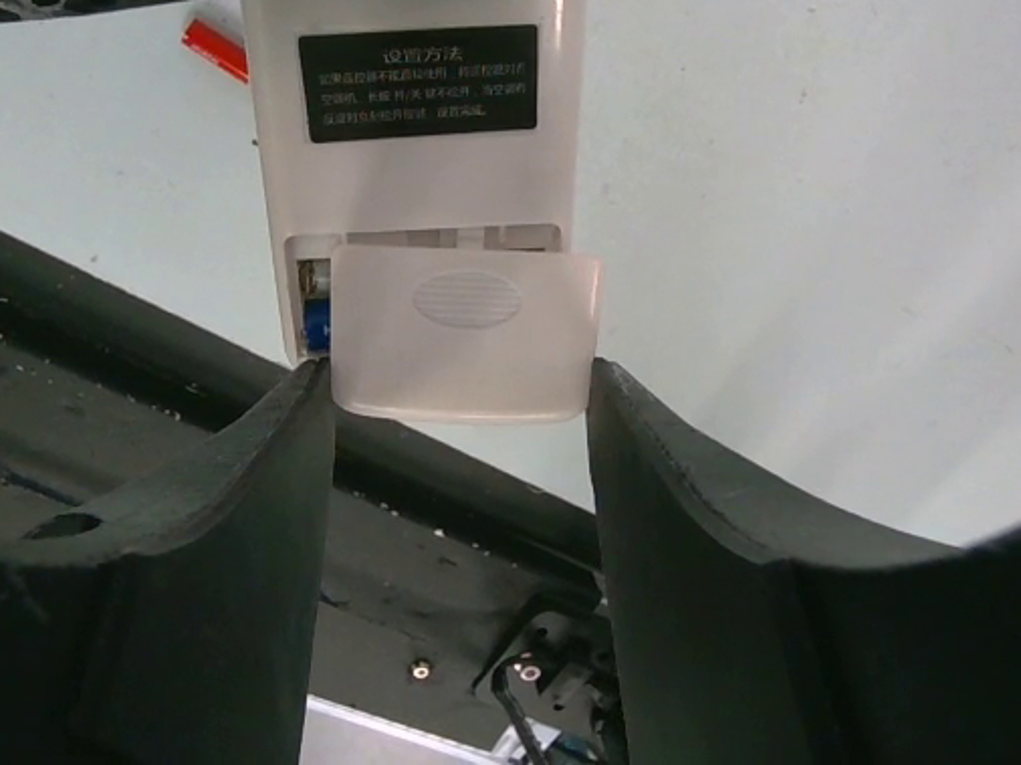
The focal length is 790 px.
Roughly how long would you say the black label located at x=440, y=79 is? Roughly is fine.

approximately 4 cm

